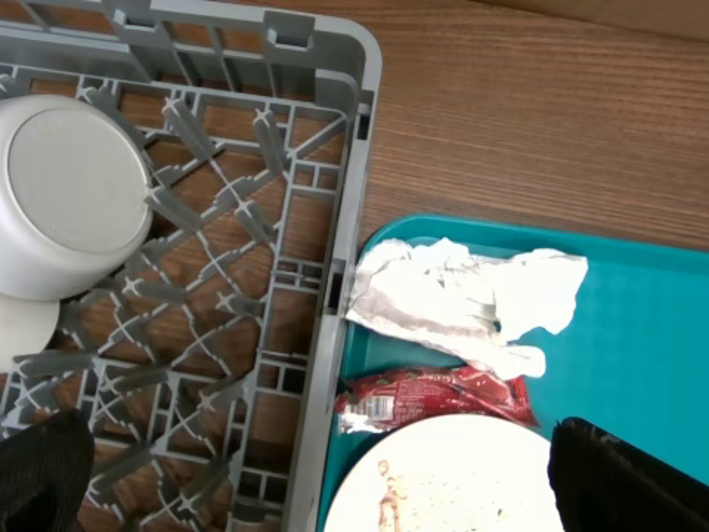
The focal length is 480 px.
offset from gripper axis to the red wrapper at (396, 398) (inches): right 1.9 and down 5.7
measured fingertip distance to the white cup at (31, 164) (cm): 21.9
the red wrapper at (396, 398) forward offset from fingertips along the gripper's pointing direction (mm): 176
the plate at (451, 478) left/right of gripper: right
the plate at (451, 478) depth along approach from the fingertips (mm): 152
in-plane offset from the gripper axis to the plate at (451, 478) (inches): right 3.3 and down 7.6
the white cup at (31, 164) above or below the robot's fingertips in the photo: above
